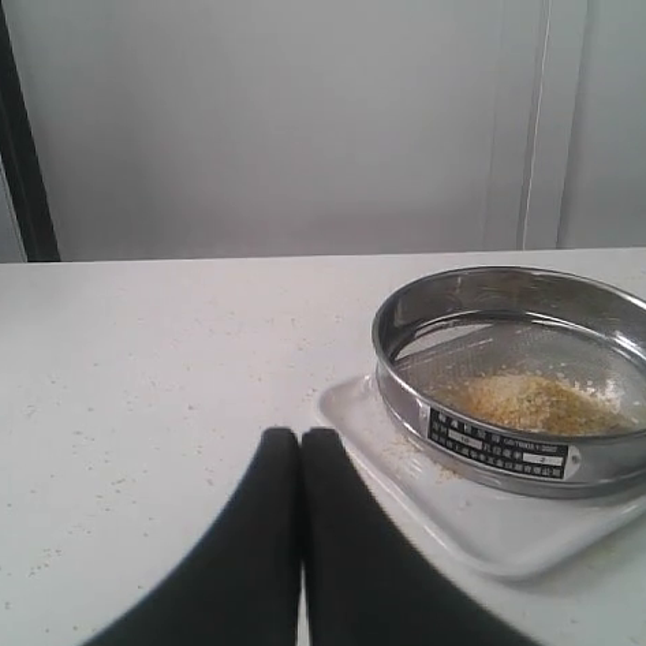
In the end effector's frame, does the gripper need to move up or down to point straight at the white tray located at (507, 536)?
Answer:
down
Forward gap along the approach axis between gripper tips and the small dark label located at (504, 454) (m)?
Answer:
0.213
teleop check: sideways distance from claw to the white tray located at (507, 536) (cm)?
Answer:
right by 11.3
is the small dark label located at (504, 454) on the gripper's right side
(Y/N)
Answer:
Y
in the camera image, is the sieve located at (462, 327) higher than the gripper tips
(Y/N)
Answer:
Y
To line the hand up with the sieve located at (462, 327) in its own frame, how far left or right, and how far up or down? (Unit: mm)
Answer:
right by 132, then down by 131
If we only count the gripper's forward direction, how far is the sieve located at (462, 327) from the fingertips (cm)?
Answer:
37.6
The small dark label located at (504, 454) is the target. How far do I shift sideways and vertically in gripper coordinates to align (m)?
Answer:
right by 0.116, then down by 0.137
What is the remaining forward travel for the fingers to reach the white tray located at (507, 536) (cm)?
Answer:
18.8
